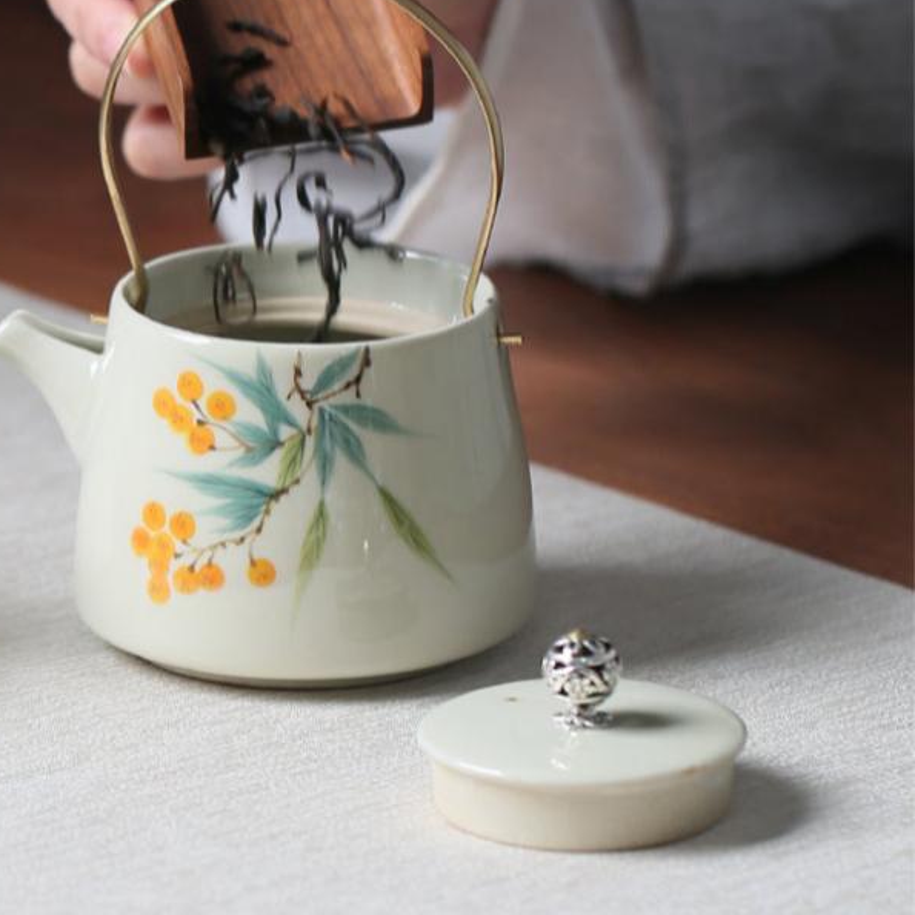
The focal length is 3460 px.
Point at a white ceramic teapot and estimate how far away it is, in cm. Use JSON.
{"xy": [294, 448], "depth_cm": 74.4}
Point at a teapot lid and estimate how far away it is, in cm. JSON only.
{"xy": [582, 757], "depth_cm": 69.4}
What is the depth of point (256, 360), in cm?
74.4
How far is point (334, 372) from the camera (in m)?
0.743
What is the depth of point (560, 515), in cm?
87.2
